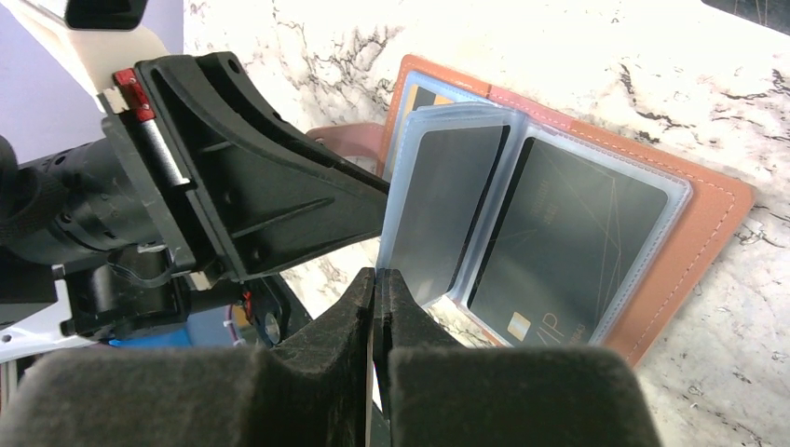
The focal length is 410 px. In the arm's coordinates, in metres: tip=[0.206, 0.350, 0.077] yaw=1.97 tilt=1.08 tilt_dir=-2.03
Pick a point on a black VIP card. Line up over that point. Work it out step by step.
Black VIP card: at (579, 213)
Going straight down, the gripper lands at: (437, 262)
Error right in the picture ≈ 0.047 m
Error up in the picture ≈ 0.022 m
Picture right, in the arm's axes = (cos(yaw), sin(yaw)) = (cos(1.97), sin(1.97)) = (-0.389, 0.921)
Picture up, in the arm's axes = (-sin(yaw), cos(yaw)) = (-0.921, -0.389)
Move = error right · picture right + error up · picture up = 0.047 · (-0.389, 0.921) + 0.022 · (-0.921, -0.389) = (-0.039, 0.035) m
New position = tip + move = (0.206, 0.350) + (-0.039, 0.035) = (0.167, 0.385) m
Length of the move = √((-0.039)² + 0.035²) = 0.052 m
Lined up to begin with (within 0.02 m)? 0.052 ≥ 0.02, so no
